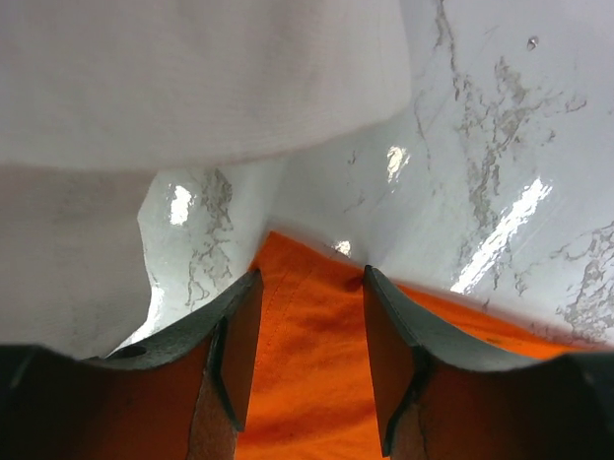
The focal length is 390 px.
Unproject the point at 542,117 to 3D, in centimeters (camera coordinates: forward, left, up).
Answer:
(12.2, -7.6, 3.6)

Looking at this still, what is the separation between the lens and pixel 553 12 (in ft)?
0.352

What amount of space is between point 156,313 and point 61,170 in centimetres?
7.2

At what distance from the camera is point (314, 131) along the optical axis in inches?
4.91

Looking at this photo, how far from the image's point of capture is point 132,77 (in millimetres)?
112

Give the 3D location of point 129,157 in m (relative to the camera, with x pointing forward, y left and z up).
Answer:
(0.121, 0.055, 0.023)

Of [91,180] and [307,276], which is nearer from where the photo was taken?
[91,180]

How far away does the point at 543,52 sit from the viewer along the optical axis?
112 mm

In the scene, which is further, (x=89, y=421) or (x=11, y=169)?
(x=11, y=169)

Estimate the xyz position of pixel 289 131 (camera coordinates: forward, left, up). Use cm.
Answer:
(12.4, 0.6, 3.2)

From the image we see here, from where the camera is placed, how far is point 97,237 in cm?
13.5

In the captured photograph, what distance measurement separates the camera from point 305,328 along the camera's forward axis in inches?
6.51

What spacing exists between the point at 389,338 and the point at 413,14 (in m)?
0.090

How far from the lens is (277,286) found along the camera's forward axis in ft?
0.508

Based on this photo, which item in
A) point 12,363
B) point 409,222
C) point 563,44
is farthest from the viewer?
point 409,222

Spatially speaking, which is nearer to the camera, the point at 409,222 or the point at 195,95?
the point at 195,95

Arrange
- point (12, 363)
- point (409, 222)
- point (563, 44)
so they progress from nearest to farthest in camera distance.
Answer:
point (12, 363)
point (563, 44)
point (409, 222)

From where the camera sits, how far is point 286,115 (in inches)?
4.79

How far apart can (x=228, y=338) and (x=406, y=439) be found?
4.5 cm

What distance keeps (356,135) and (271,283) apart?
2.62 inches

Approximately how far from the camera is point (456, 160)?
0.424 ft

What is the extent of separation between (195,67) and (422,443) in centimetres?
11.1

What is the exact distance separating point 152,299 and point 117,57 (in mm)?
94
